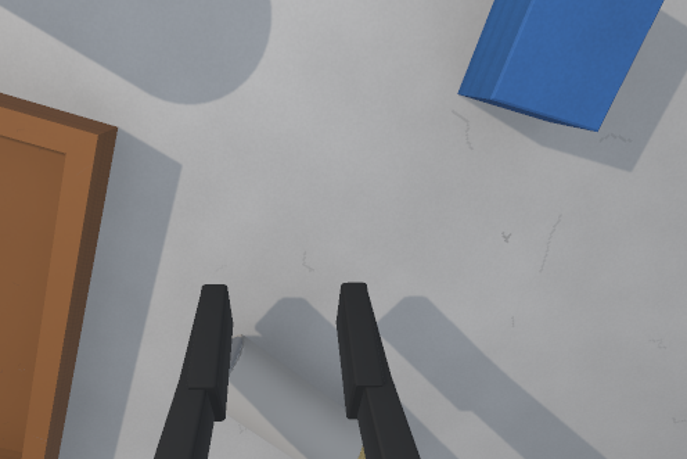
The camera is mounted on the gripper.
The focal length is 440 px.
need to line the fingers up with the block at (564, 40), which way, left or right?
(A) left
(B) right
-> B
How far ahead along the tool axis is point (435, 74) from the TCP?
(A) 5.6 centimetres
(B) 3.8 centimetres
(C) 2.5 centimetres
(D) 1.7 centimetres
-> B
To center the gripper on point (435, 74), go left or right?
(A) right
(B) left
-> A
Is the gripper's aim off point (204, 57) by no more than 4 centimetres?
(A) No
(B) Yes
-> A
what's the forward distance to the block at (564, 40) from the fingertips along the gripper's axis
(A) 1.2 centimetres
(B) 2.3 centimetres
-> B
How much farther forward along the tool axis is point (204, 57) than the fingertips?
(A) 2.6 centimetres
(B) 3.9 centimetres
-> B
